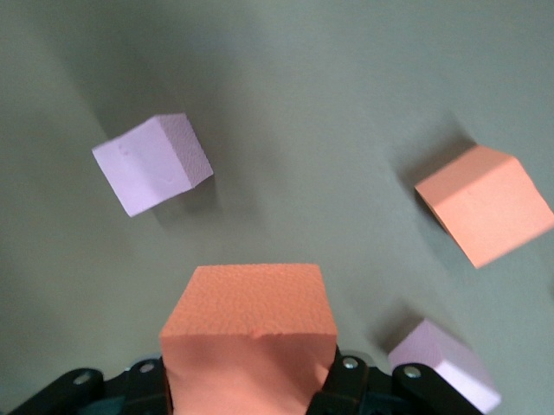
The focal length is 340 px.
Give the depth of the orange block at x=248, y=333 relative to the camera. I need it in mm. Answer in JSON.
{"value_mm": 111}
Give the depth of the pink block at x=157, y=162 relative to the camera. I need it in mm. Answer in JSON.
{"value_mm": 260}
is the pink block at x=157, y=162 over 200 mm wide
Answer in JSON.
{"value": false}
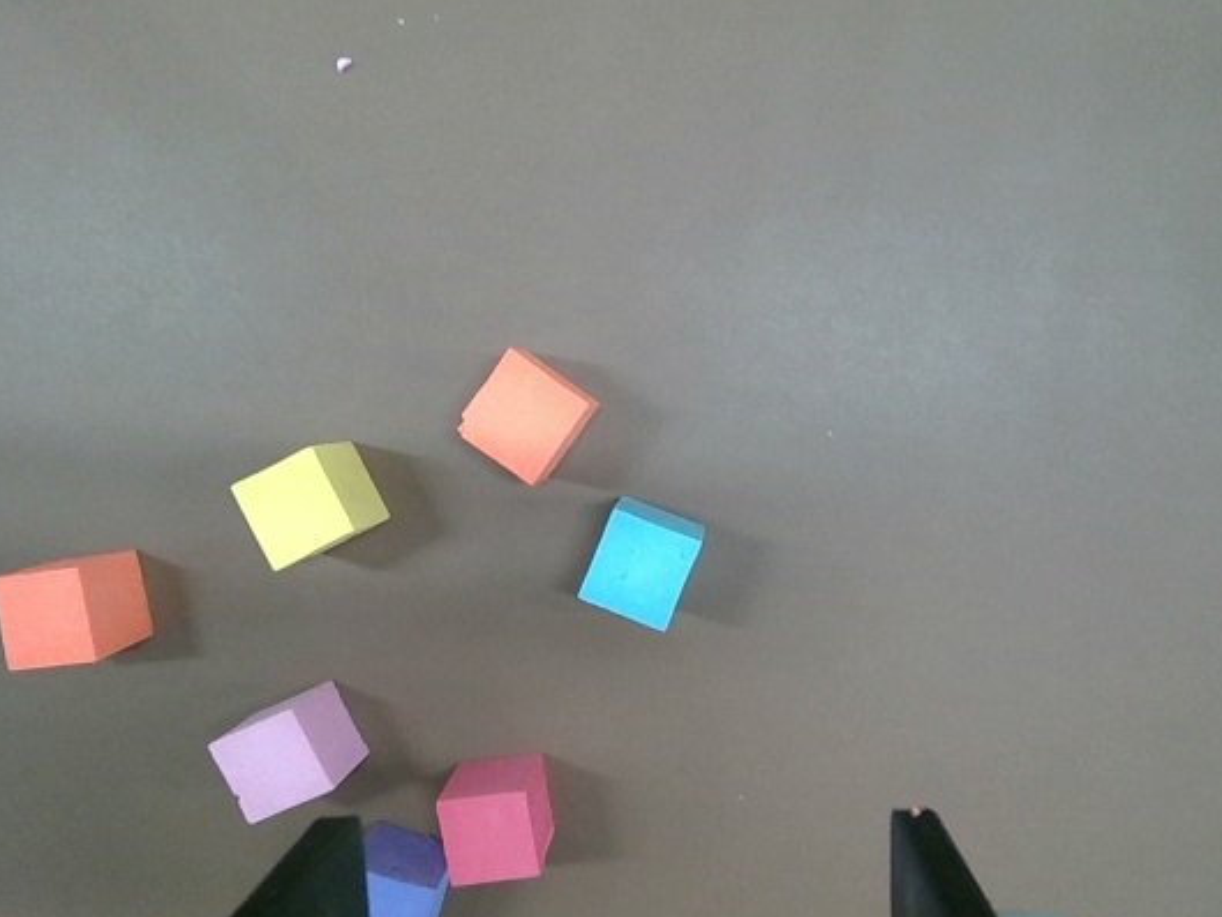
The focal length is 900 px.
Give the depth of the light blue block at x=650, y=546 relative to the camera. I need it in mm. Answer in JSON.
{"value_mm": 542}
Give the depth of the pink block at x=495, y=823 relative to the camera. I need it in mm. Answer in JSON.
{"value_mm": 566}
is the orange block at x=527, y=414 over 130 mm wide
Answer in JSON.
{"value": false}
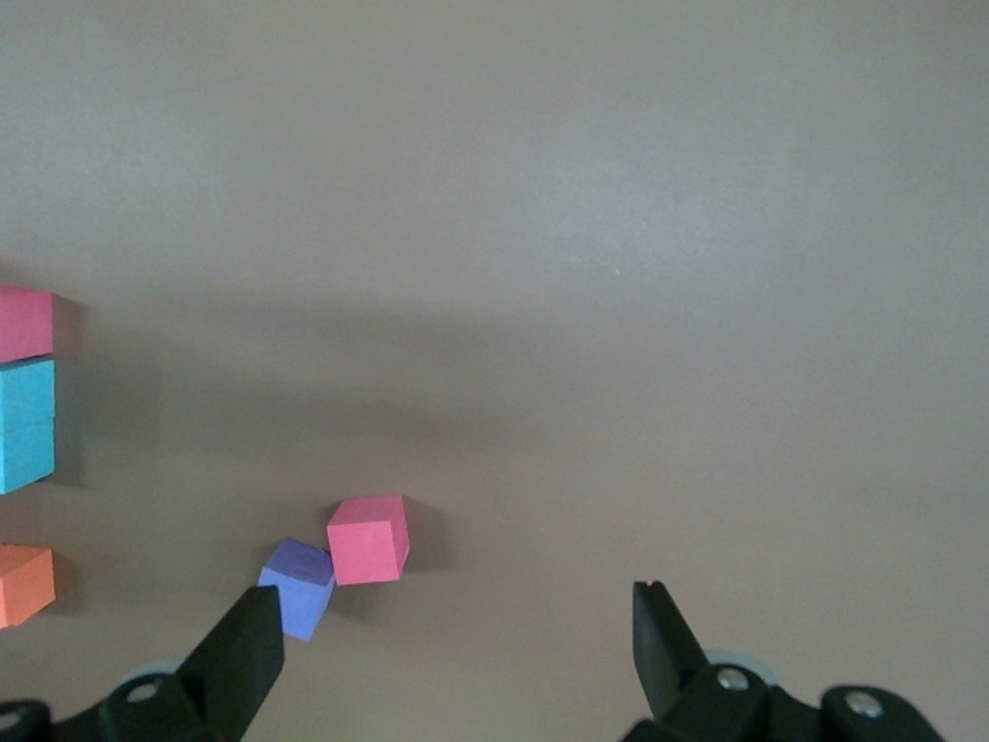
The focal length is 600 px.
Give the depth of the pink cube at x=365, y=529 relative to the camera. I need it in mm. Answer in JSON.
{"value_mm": 533}
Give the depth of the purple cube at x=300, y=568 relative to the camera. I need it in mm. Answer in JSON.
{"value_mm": 568}
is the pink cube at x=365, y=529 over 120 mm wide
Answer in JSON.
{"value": false}
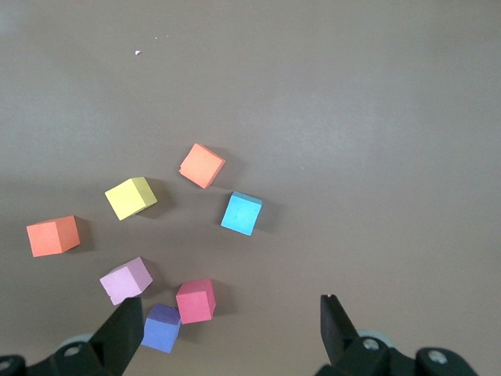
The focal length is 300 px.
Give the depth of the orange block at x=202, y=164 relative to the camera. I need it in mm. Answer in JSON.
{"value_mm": 551}
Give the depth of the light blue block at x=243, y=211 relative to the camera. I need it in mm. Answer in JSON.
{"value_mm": 557}
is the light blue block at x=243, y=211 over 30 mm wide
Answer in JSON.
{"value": true}
